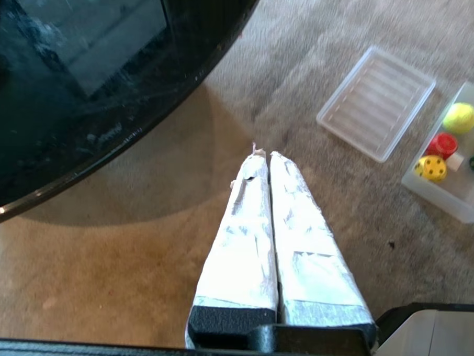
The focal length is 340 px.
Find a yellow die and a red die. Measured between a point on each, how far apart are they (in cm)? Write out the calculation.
Yellow die: pixel (430, 166), depth ≈ 71.1 cm
Red die: pixel (442, 147), depth ≈ 72.8 cm
Difference across the image ≈ 5.4 cm
Depth difference = 72.8 − 71.1 = 1.7 cm
Total distance = √(difference across the image² + depth difference²) = √(5.4² + 1.7²) = 5.7 cm
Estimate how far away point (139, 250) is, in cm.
71.6
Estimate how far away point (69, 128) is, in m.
0.308
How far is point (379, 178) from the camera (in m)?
0.761
